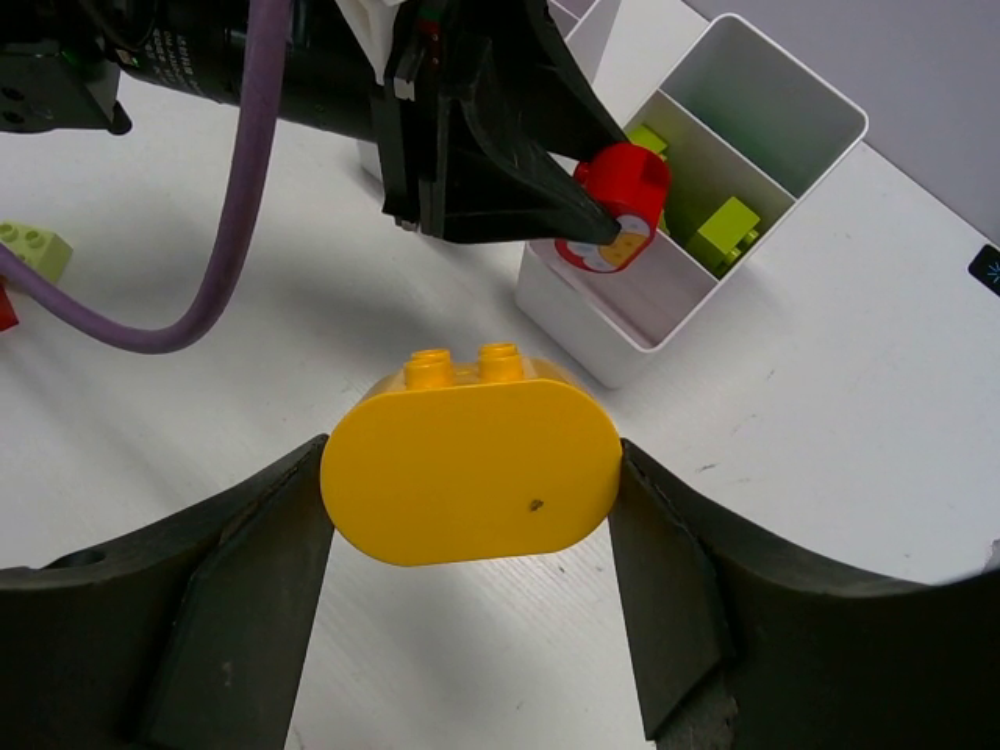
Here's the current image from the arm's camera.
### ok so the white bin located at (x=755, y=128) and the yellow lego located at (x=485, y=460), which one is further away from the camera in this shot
The white bin.

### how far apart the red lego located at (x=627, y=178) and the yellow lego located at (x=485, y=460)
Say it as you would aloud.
Seven inches.

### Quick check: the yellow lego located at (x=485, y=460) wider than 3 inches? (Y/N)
N.

